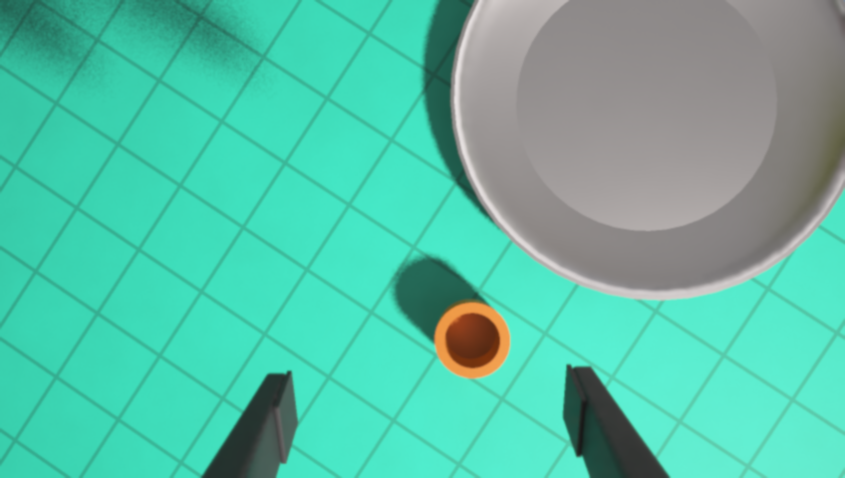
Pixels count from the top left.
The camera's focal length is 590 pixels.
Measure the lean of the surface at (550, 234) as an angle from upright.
68°
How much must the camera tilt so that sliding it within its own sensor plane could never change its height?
2°
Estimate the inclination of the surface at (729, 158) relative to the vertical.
90°
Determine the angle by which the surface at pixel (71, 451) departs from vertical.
90°
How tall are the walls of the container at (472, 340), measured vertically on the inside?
2 centimeters
